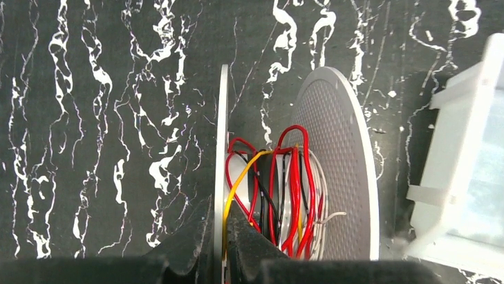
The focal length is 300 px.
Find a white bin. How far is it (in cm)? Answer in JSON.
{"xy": [467, 217], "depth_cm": 28.2}
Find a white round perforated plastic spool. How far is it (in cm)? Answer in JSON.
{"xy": [328, 113], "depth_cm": 16.1}
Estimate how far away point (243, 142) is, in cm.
32.0
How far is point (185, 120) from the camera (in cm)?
34.0
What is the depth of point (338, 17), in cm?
30.7
